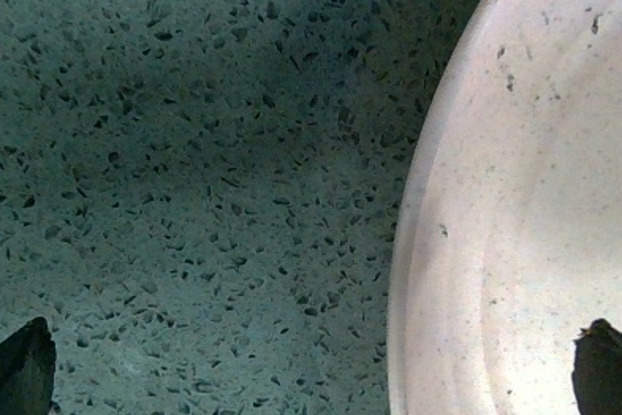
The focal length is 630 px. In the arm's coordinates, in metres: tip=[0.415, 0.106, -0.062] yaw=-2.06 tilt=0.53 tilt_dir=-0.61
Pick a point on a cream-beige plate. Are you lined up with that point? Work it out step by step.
Cream-beige plate: at (584, 184)
Spot straight below the gripper: (285, 311)
Gap right in the image: about 0.065 m
Gap up in the image: about 0.029 m
Image right, in the arm's axes = (cos(yaw), sin(yaw)) = (cos(-2.06), sin(-2.06)) = (-0.470, -0.883)
Image up, in the arm's axes = (-sin(yaw), cos(yaw)) = (0.883, -0.470)
Move = gap right * image right + gap up * image up = 0.065 * (-0.470, -0.883) + 0.029 * (0.883, -0.470) = (-0.005, -0.071) m
Target = tip + move = (0.415, 0.106) + (-0.005, -0.071) = (0.410, 0.035) m
Distance to move = sqrt((-0.005)^2 + (-0.071)^2) = 0.071 m
Lined up (within 0.02 m)? 0.071 >= 0.02, so no
